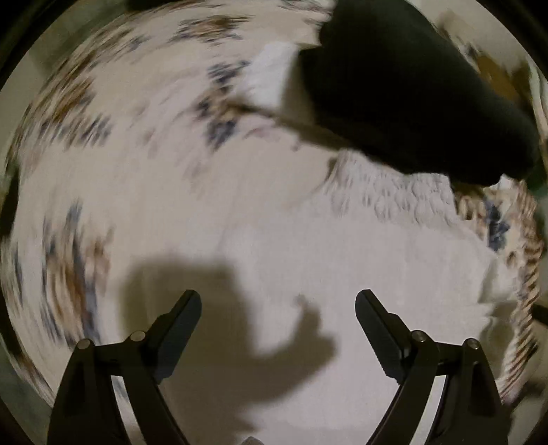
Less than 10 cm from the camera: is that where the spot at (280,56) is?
no

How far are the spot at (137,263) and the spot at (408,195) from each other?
Straight line: 29.3 cm.

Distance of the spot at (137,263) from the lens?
I'd estimate 18.1 cm.

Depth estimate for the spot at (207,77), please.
25.7 cm.

